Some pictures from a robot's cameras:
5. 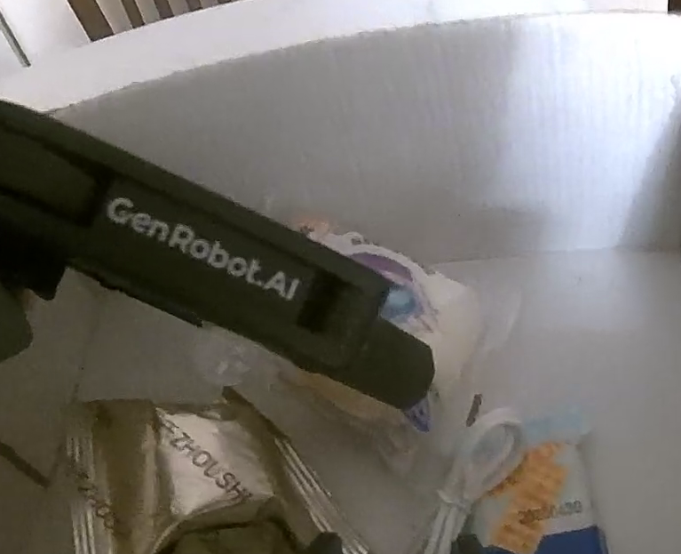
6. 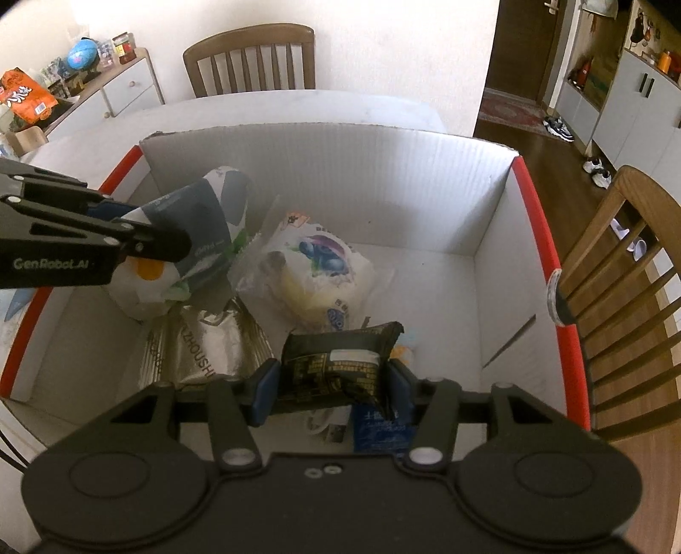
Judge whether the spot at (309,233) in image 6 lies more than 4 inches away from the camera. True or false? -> True.
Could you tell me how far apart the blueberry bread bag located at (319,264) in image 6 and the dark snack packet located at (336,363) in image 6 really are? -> About 3.1 inches, straight-line.
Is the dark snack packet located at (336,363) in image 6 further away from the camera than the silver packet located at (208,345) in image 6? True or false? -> False.
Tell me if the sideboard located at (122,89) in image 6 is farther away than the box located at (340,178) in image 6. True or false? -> True.
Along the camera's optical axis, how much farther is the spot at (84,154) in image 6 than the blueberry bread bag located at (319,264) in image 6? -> The spot at (84,154) in image 6 is farther by 9.1 inches.
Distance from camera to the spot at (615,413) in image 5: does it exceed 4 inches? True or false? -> True.
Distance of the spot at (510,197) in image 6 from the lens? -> About 6.8 inches from the camera.
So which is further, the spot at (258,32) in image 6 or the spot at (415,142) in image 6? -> The spot at (258,32) in image 6 is more distant.
